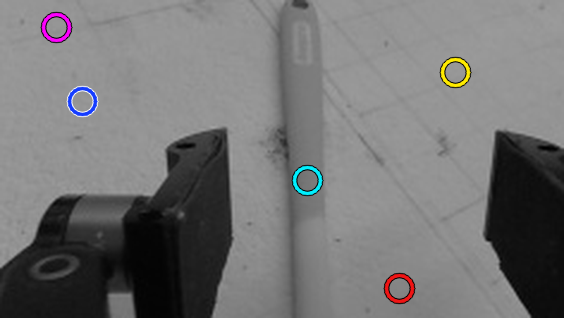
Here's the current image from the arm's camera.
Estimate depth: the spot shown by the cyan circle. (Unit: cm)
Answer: 16.6 centimeters.
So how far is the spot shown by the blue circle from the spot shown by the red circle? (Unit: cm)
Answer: 11.7 centimeters.
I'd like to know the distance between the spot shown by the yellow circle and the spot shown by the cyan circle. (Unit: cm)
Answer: 8.8 centimeters.
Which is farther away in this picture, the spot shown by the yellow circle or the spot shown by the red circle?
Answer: The spot shown by the yellow circle.
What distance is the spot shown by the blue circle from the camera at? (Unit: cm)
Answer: 17.4 centimeters.
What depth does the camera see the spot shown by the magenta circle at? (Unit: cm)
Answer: 19.3 centimeters.
